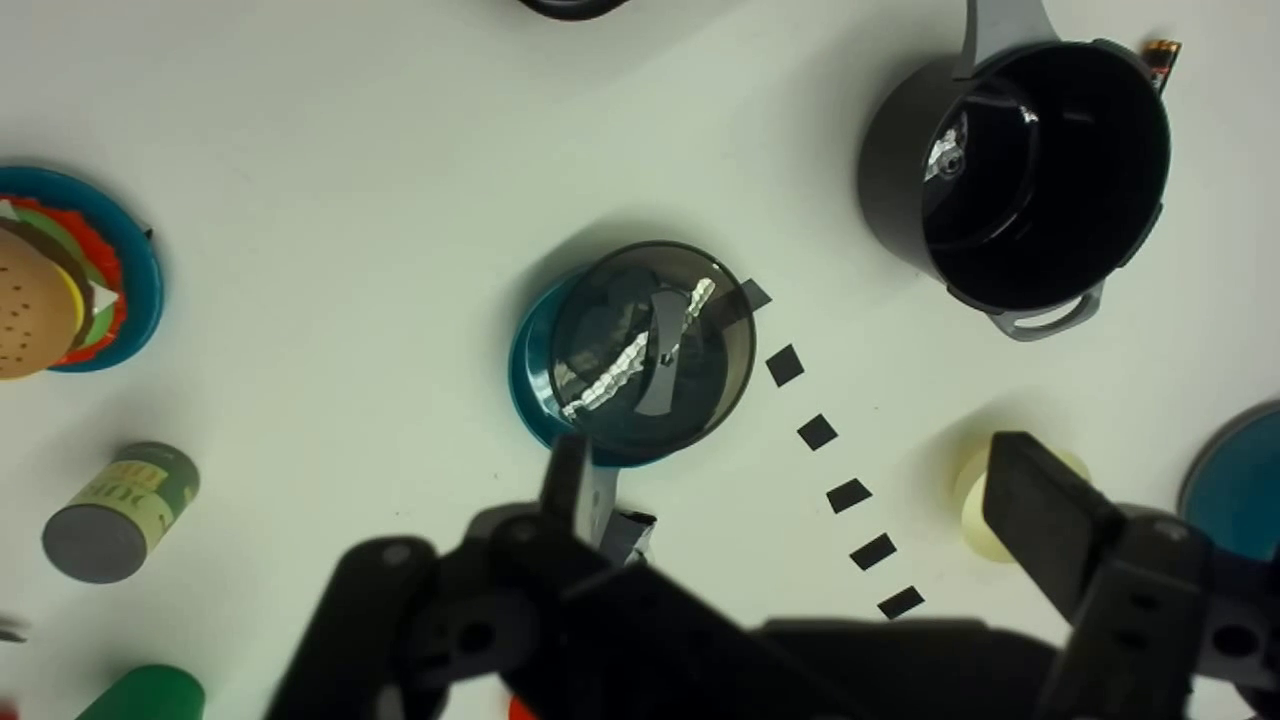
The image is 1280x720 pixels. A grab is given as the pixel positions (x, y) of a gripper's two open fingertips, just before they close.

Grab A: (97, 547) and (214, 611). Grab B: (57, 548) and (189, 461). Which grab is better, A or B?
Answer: B

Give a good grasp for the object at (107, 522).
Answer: [[63, 472], [186, 545]]

